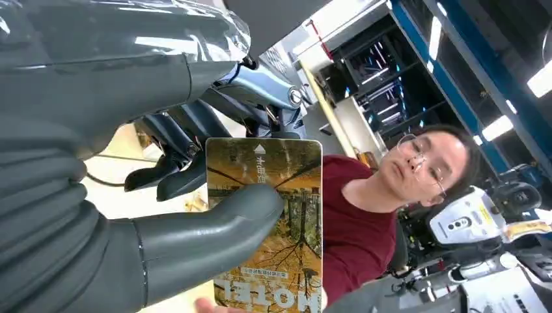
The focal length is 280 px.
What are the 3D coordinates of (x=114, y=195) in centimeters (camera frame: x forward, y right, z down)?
(39.6, -23.8, 5.4)

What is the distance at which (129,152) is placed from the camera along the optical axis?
45.6 cm

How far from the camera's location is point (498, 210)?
158.8 centimetres

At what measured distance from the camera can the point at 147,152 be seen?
1.560 ft

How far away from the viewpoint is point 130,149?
46.1 centimetres

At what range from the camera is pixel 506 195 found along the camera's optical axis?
1.606 metres

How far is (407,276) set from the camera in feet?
6.063

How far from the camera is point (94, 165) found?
15.41 inches

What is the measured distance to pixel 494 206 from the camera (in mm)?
1574

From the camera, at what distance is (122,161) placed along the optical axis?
43.6cm
